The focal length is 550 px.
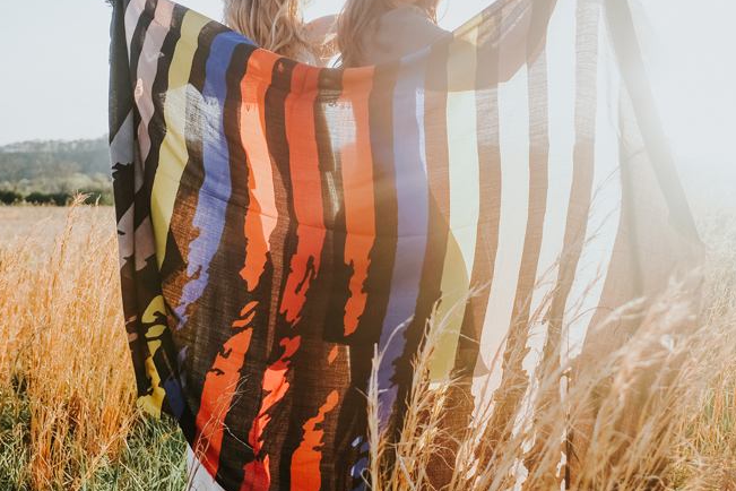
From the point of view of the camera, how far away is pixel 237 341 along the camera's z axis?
182 centimetres

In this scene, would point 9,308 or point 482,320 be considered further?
point 9,308

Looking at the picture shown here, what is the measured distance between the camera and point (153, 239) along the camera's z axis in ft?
6.32

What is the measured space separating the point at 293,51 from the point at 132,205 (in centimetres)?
78

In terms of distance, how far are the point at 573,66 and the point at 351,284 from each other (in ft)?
3.24

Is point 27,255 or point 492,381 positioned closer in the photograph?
point 492,381

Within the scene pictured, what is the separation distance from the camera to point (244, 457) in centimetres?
181

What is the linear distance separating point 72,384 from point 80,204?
1044 mm

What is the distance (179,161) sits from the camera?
1.90 m

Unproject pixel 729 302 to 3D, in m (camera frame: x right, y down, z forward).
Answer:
(1.77, 0.28, 2.50)

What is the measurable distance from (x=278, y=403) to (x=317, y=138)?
0.85 metres

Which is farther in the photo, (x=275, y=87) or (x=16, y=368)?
(x=16, y=368)

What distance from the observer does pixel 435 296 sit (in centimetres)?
175

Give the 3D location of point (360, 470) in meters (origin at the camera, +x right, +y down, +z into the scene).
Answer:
(-0.02, 0.69, 1.77)

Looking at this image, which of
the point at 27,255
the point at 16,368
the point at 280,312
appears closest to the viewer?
the point at 280,312

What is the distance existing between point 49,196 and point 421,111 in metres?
28.6

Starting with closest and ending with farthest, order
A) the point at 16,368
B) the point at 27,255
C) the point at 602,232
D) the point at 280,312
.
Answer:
the point at 602,232, the point at 280,312, the point at 16,368, the point at 27,255

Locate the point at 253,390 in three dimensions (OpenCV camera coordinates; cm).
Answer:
(-35, 45, 182)

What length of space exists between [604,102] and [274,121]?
1.06m

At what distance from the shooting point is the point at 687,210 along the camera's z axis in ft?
4.95

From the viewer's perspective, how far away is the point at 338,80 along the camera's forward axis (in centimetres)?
179

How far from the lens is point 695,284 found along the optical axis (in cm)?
136

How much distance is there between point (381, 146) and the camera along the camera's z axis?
1.79m
